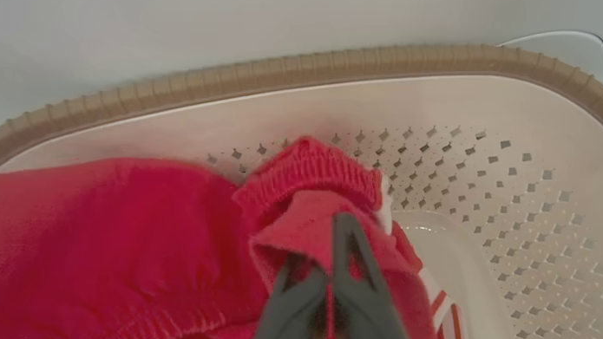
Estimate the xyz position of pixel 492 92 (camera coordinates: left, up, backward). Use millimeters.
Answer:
(-87, 35, -187)

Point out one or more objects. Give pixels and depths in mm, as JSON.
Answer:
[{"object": "clothes", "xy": [78, 263], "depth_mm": 162}]

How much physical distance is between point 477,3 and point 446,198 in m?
0.108

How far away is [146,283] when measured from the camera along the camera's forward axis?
164 mm

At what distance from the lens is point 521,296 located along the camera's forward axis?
0.203 metres

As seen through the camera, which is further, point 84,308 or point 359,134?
point 359,134

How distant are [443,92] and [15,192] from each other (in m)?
0.185

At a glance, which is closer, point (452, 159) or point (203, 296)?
point (203, 296)

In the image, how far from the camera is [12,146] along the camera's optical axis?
19.0cm

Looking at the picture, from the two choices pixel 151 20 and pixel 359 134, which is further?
pixel 359 134

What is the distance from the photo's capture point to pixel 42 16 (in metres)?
0.154

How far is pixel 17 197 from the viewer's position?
0.162 metres

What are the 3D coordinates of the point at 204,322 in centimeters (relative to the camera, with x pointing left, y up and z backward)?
(3.6, -5.9, -16.1)

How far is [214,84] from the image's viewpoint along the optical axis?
0.194 metres

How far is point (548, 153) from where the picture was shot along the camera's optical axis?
7.02 inches

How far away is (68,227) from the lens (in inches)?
6.46

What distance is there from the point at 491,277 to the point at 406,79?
0.119 meters
